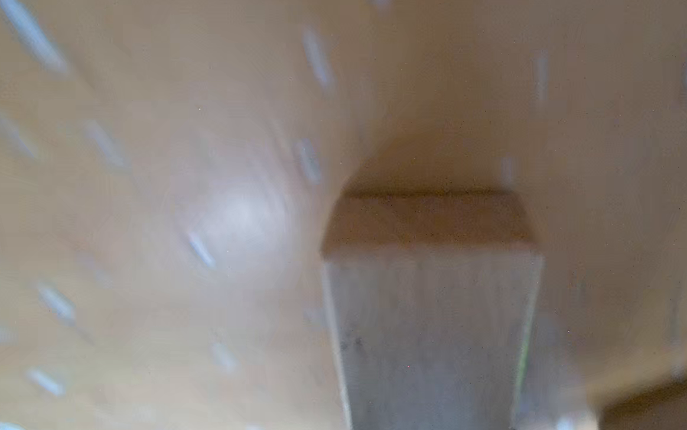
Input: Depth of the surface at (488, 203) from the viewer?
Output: around 0.057 m
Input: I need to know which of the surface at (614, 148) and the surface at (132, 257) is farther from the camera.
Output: the surface at (132, 257)
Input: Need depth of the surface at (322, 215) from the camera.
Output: around 0.066 m
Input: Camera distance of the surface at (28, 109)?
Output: around 0.065 m
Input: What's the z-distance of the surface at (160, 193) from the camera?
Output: around 0.069 m
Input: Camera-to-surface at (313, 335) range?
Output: around 0.080 m
